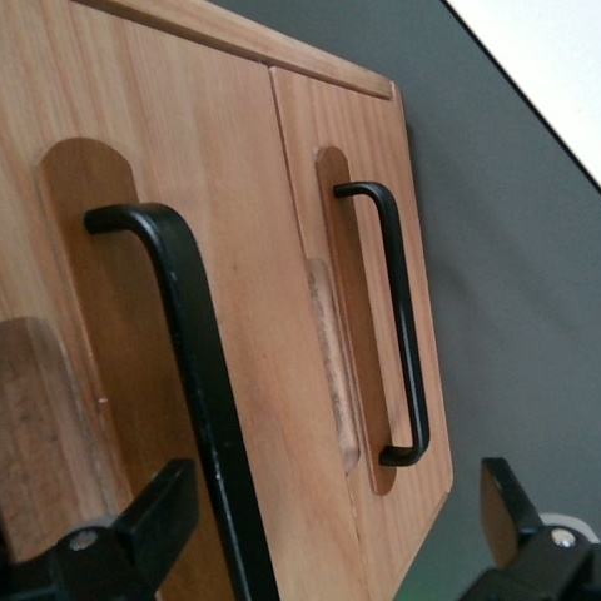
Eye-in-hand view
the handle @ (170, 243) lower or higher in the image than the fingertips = higher
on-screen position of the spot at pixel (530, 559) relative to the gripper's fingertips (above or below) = below
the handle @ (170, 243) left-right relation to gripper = left
